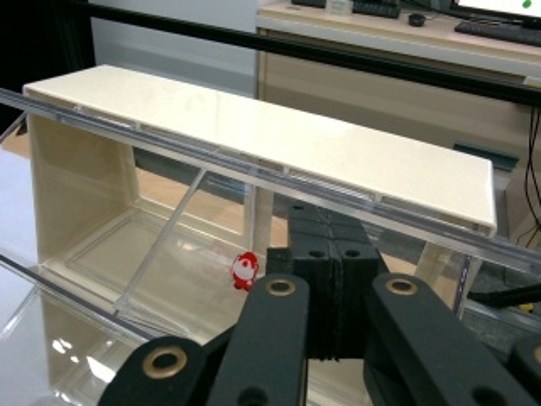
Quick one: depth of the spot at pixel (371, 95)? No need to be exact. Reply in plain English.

The camera depth at the spot at pixel (371, 95) is 1.33 metres.

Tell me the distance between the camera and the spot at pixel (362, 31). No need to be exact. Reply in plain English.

The spot at pixel (362, 31) has a depth from the camera of 1.21 metres.

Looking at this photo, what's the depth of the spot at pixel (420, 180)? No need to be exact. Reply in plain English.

From where the picture was taken, the spot at pixel (420, 180) is about 0.16 metres away.

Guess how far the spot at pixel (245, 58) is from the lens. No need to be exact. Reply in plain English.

Looking through the camera, the spot at pixel (245, 58) is about 1.45 metres away.

